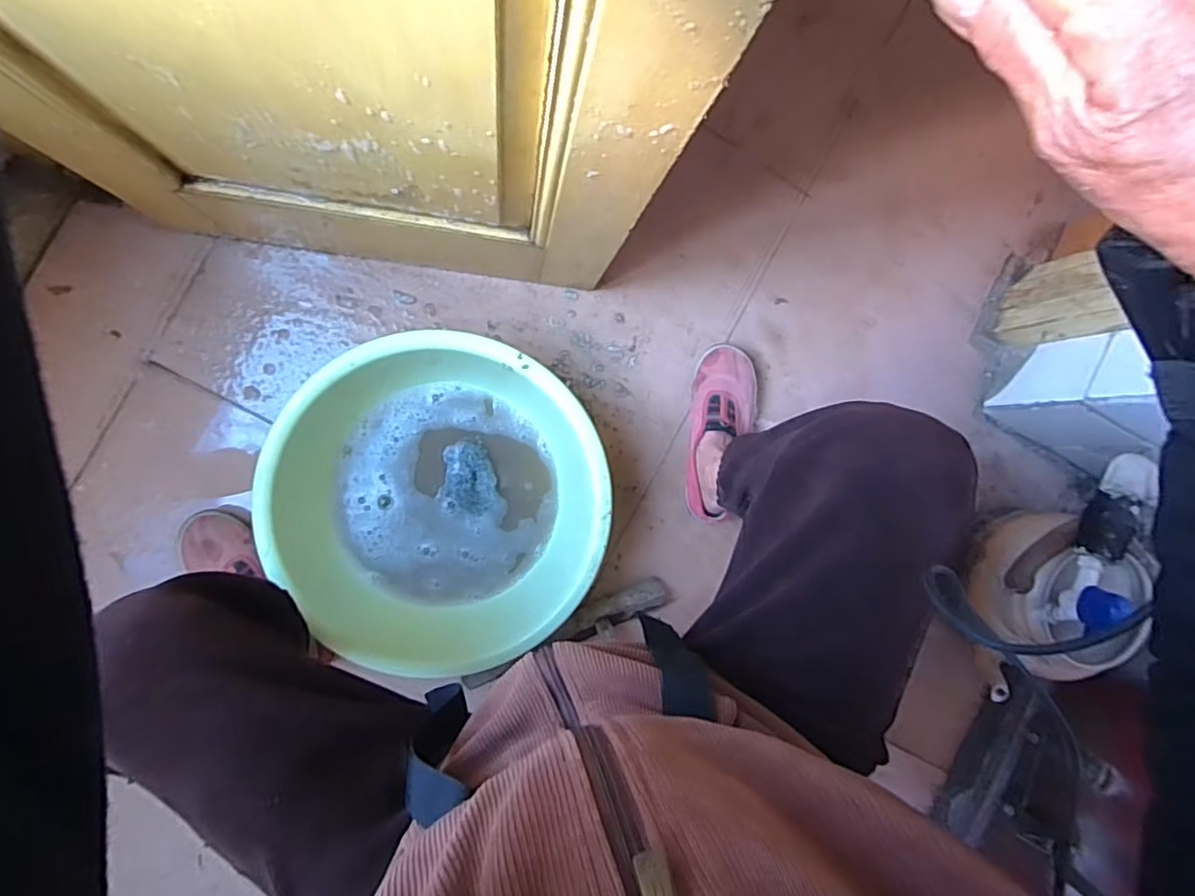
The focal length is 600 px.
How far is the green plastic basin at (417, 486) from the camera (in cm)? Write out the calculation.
Edge pixels: (250, 508), (612, 508)
Actual size ≈ 41.5 cm
Size in the image = 612 - 250 = 362 px
Distance = focal length * actual size / size in the image = 600 * 41.5 / 362 = 68.8 cm
